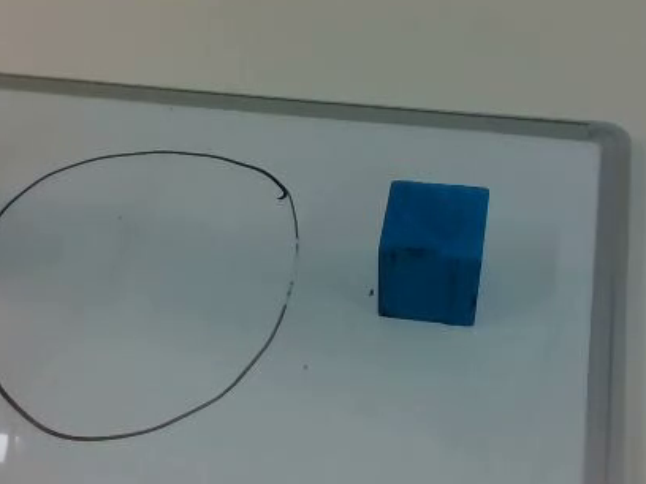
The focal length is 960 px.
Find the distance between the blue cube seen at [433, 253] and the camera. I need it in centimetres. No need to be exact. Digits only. 44
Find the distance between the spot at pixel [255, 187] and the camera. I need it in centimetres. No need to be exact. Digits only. 56
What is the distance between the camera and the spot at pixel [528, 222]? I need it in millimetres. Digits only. 524
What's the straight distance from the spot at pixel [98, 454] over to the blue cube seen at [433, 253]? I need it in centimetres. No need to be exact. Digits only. 18
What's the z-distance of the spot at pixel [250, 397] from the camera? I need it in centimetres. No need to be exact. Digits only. 45
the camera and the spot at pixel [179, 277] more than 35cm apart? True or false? True.
